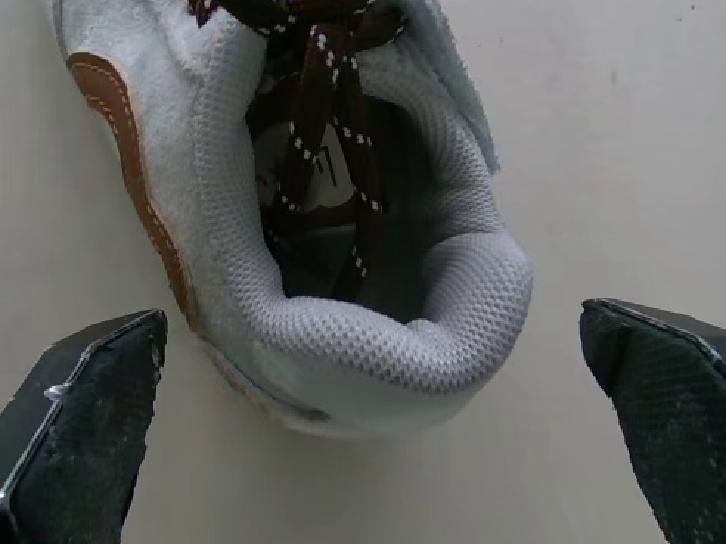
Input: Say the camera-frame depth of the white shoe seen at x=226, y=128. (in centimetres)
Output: The depth is 8.9 centimetres.
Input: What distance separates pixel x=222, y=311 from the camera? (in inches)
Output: About 3.7 inches from the camera.
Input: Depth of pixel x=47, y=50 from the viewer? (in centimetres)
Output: 13.8 centimetres, roughly.
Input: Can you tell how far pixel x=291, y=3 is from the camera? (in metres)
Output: I'd say 0.084 metres.
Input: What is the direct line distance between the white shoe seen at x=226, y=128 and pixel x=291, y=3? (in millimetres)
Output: About 21 millimetres, straight-line.
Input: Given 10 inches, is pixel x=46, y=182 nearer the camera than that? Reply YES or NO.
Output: YES.
